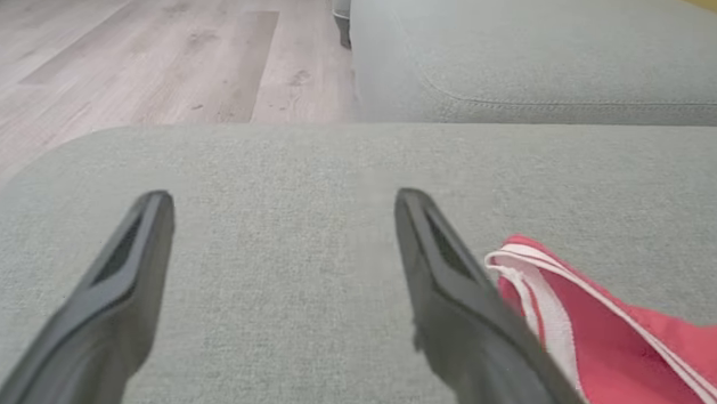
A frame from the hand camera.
Input: Which one's nearer, the spot at pixel [548, 94] or the spot at pixel [129, 284]?
Output: The spot at pixel [129, 284].
Input: Which one's nearer, the spot at pixel [713, 199] or the spot at pixel [551, 290]?
Output: The spot at pixel [551, 290].
Input: Which one's nearer, the spot at pixel [524, 0] or the spot at pixel [7, 102]?
Output: The spot at pixel [524, 0].
Input: Please report the distance between the lens and the spot at pixel [429, 235].
Output: 95 millimetres.
Input: Judging from the image, how far is the spot at pixel [429, 235] from the spot at pixel [7, 102]?
Output: 1648 millimetres.
